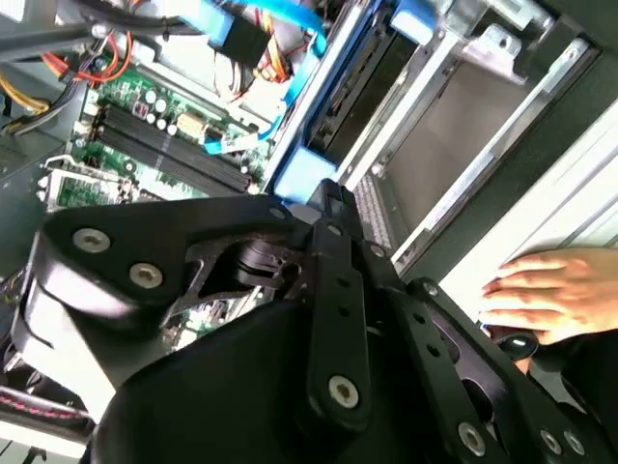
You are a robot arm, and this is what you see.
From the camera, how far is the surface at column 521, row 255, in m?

0.398

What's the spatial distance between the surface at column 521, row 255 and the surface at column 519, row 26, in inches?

12.2

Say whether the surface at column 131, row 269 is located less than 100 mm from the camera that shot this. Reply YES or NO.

YES.

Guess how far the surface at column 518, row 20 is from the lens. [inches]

5.5

